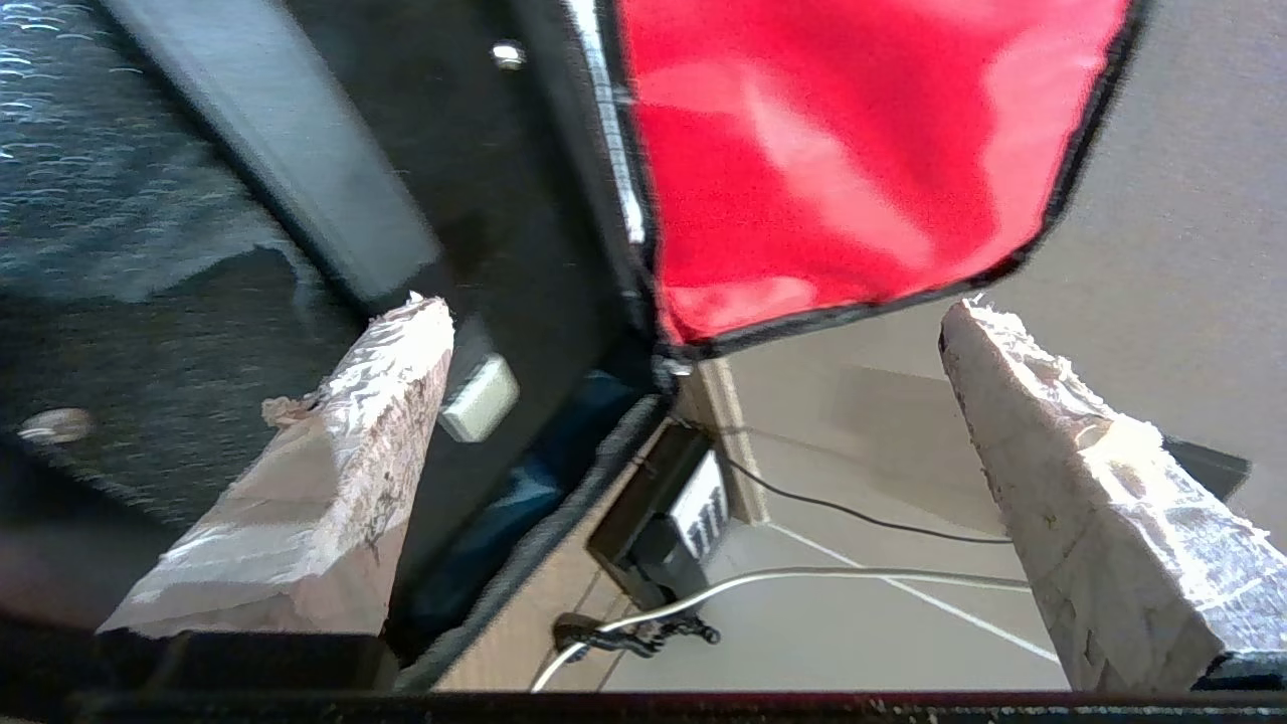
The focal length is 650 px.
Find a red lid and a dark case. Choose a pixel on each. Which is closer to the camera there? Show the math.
Red lid: pixel (835, 150), depth ≈ 25.3 cm
Dark case: pixel (121, 200), depth ≈ 13.8 cm
Compare the depths: 13.8 < 25.3
Closer: dark case
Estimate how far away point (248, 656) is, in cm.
6.2
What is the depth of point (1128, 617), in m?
0.074
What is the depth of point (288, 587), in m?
0.065
